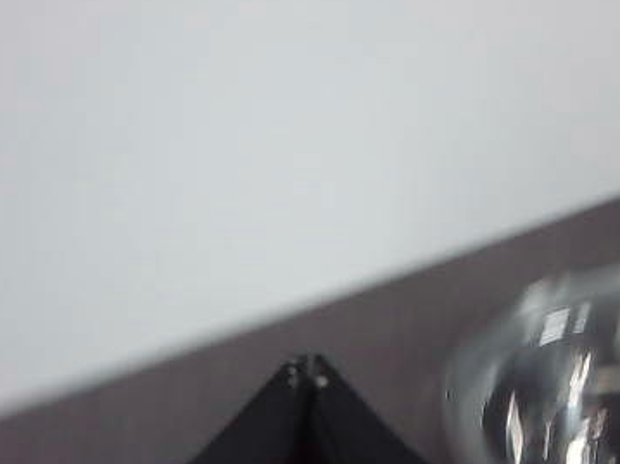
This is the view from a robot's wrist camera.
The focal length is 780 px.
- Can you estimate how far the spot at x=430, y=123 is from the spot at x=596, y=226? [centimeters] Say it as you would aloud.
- Twenty-one centimetres
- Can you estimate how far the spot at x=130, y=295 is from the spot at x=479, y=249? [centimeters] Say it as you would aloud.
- Thirty-eight centimetres
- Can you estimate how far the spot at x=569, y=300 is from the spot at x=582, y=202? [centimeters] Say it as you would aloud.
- Forty-seven centimetres
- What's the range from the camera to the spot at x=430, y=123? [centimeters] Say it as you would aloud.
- Eighty-five centimetres
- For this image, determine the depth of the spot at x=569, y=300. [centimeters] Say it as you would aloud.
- Forty-seven centimetres
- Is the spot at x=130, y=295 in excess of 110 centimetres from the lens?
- No
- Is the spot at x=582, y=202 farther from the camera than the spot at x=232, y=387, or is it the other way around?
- The spot at x=582, y=202
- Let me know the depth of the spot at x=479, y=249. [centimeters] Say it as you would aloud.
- Eighty-seven centimetres
